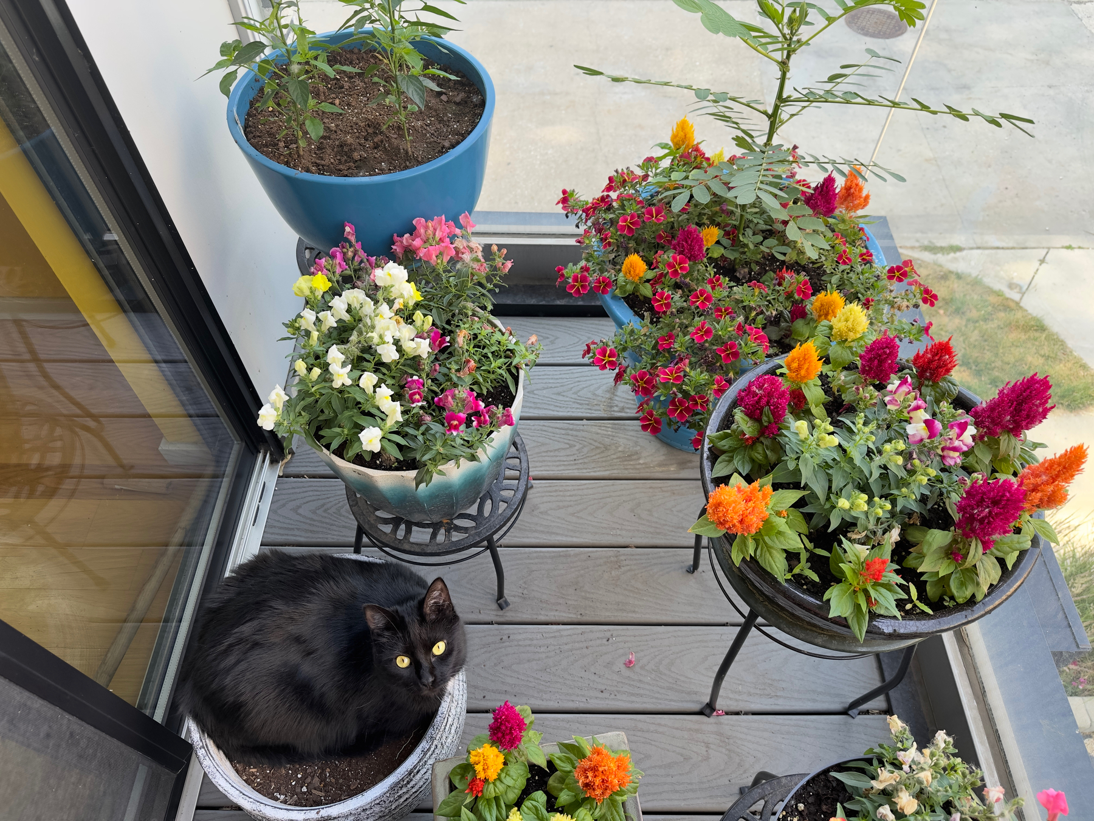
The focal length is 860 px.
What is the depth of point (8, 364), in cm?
96.3
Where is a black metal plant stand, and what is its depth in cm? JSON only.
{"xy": [750, 626], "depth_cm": 113.6}
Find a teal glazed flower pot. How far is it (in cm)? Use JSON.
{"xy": [377, 191], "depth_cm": 114.5}
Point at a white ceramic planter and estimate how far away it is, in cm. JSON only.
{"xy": [437, 489], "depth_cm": 107.2}
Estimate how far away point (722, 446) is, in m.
1.061
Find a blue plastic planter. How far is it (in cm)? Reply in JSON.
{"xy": [634, 320], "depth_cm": 134.8}
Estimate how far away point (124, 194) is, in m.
1.072
